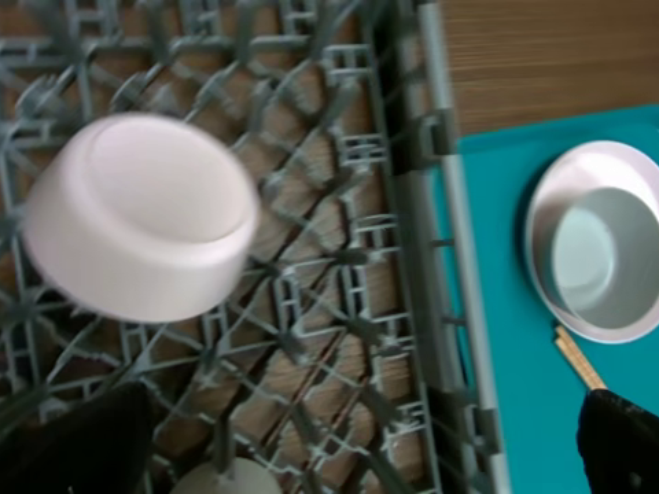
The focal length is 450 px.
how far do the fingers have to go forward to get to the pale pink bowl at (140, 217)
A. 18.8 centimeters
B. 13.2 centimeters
B
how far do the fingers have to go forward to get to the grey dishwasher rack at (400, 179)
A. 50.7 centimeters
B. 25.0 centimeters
B
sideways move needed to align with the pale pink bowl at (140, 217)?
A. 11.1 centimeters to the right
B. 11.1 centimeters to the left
B
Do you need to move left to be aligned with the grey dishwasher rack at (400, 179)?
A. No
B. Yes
A
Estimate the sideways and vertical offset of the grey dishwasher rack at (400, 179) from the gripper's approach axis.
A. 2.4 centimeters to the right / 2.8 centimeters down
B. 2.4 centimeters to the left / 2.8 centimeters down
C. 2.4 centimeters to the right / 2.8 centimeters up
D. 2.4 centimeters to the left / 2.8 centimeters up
A
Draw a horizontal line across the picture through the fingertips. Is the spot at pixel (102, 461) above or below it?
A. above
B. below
B
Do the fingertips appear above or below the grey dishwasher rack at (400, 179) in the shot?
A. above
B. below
B
